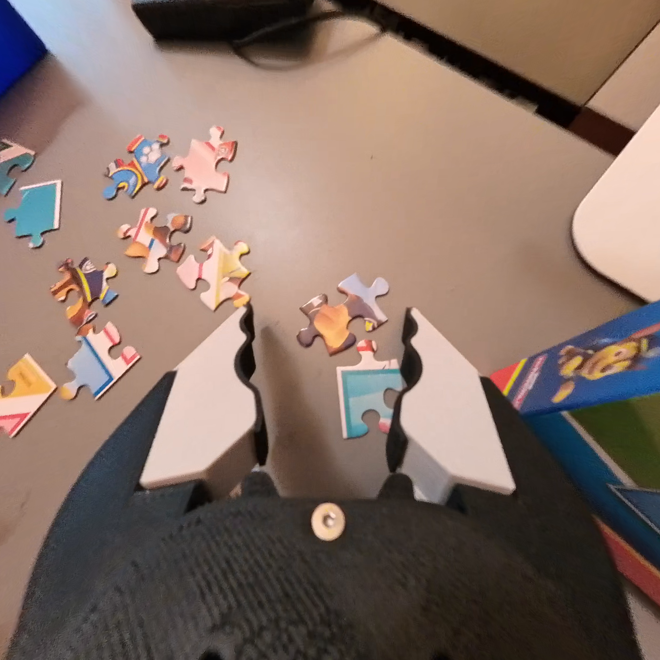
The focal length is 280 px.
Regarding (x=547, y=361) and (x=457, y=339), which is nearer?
(x=547, y=361)

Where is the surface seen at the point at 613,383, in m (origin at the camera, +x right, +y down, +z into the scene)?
(0.072, 0.014, 0.071)

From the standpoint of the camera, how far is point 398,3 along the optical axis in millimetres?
193

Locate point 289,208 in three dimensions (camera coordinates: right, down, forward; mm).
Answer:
(-26, -77, 176)

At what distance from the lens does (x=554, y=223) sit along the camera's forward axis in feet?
0.506

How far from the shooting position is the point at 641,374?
65 mm

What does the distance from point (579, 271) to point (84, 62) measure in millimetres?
381

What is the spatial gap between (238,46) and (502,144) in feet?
0.642

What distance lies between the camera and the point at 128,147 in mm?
198

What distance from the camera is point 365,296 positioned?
0.159 metres

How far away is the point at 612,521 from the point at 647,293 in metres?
0.114

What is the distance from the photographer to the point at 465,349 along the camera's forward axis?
0.148 metres

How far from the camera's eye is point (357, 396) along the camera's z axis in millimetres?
149

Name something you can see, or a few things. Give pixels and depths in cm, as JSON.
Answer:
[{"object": "grey table", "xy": [357, 178], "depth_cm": 17.4}, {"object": "blue puzzle box", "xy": [589, 375], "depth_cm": 8.0}]

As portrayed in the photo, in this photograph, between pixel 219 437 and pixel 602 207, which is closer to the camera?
pixel 219 437

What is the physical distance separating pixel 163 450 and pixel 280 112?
8.51 inches

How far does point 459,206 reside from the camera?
163mm

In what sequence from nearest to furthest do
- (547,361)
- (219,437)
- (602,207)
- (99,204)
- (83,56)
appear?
(219,437)
(547,361)
(602,207)
(99,204)
(83,56)
